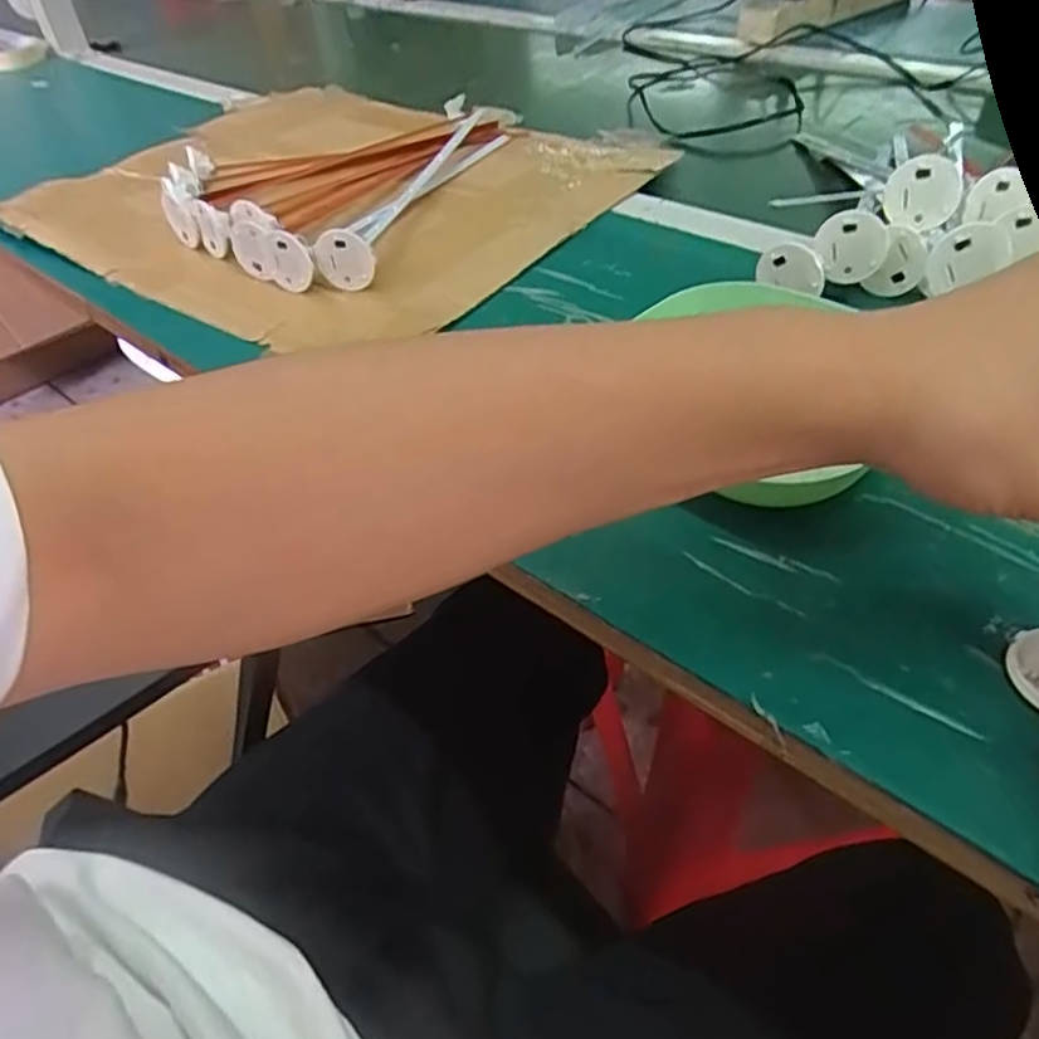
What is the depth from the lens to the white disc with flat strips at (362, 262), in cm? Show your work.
Opposite edges: (497, 135), (348, 291)
Actual size across the line of sight ≈ 16.3 cm
Size in the image = √((497 − 348)² + (291 − 135)²) = 216 px
Focal length ≈ 750 px
Depth = focal length × actual size ÷ size in the image = 750 × 16.3 ÷ 216 = 56.6 cm
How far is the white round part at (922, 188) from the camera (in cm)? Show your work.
Opposite edges: (882, 192), (963, 192)
Actual size across the line of sight ≈ 4.6 cm
Size in the image = 963 − 882 = 81 px
Depth = focal length × actual size ÷ size in the image = 750 × 4.6 ÷ 81 = 42.6 cm
